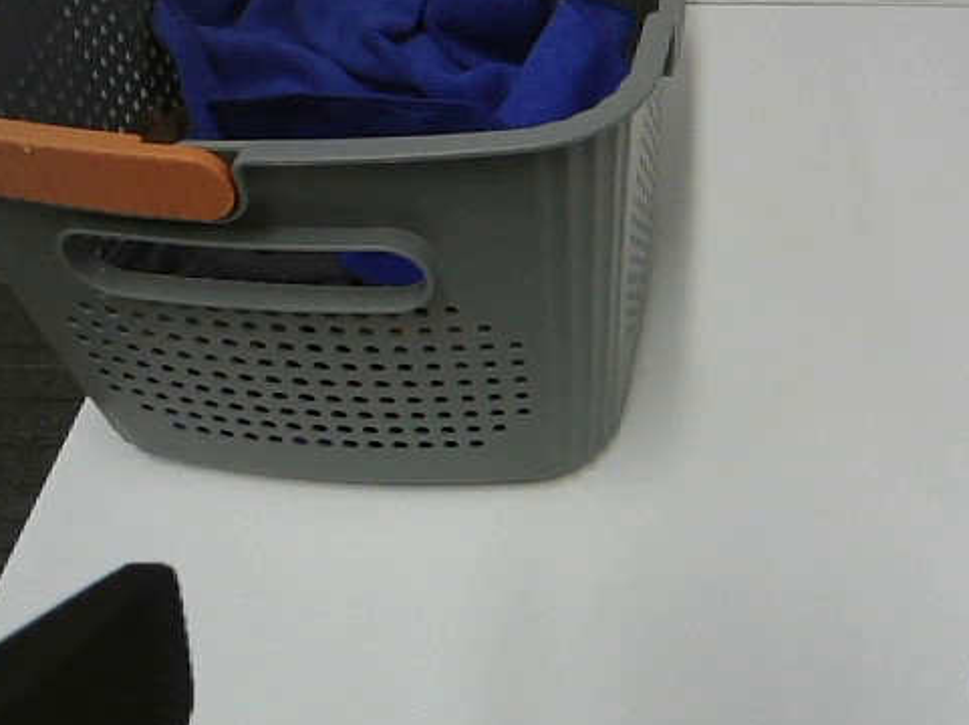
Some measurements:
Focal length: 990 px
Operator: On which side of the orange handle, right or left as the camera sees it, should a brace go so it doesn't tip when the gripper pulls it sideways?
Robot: right
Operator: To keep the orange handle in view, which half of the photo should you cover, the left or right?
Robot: right
